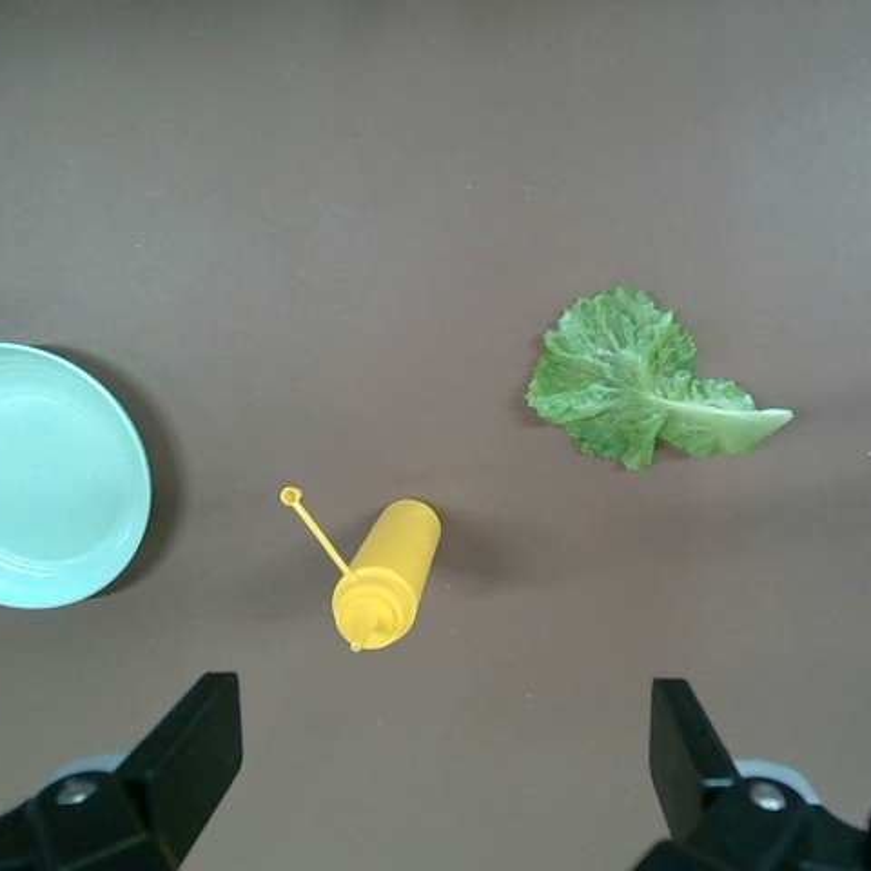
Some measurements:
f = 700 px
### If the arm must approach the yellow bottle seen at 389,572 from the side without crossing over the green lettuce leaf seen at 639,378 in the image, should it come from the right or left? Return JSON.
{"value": "left"}

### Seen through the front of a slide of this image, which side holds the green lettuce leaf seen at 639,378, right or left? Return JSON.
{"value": "right"}

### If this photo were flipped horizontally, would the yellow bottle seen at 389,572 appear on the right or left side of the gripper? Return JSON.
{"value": "right"}

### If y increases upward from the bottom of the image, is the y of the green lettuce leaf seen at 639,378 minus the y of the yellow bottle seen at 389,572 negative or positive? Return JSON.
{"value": "positive"}

